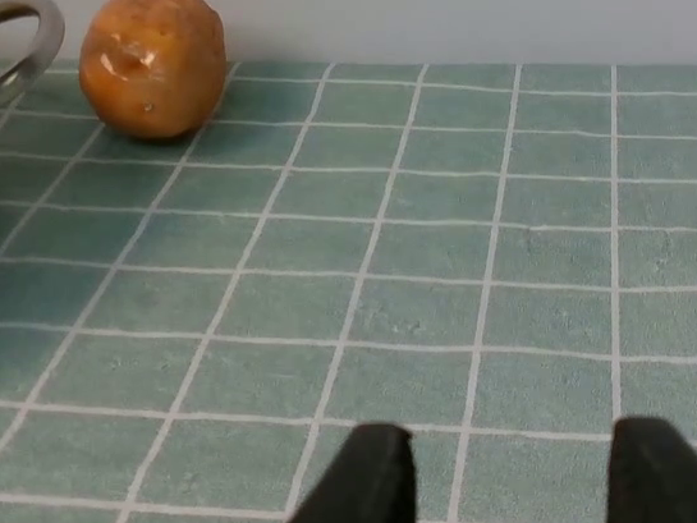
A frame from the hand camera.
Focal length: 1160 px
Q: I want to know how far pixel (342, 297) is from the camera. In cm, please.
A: 40.8 centimeters.
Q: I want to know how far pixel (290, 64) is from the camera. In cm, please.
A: 57.1 centimeters.
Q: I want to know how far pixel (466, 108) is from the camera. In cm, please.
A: 51.8 centimeters.
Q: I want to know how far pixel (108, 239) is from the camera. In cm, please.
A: 45.8 centimeters.
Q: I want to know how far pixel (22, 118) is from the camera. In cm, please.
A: 54.6 centimeters.
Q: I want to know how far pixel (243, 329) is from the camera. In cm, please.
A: 39.9 centimeters.
